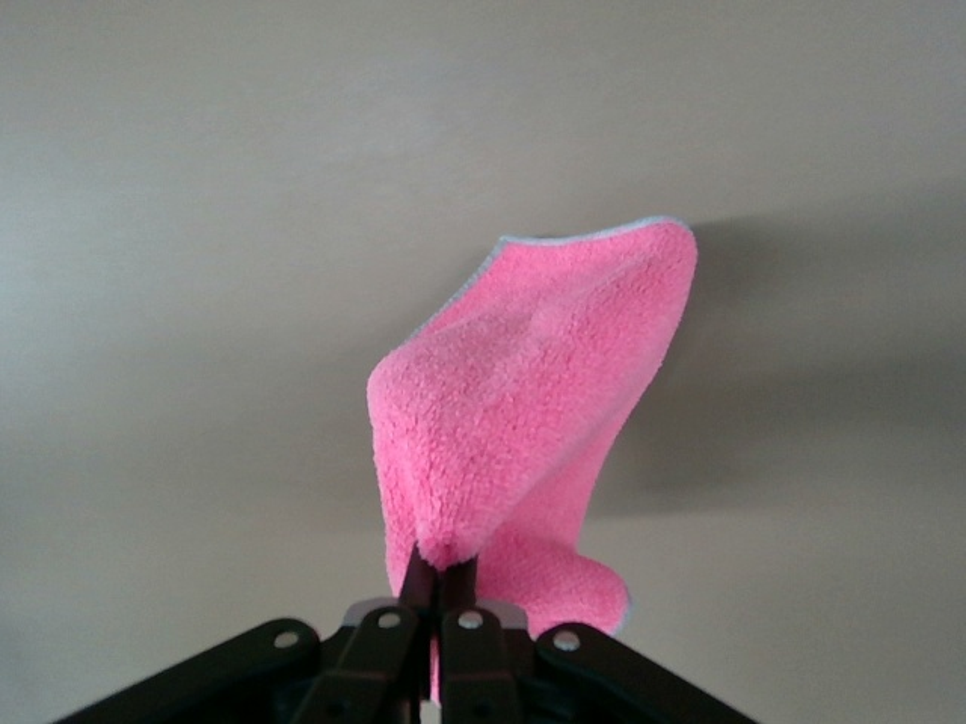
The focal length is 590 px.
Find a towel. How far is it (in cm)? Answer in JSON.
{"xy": [501, 406], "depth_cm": 16.5}
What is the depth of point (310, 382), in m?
0.40
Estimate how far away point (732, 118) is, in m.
0.29
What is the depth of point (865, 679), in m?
0.37
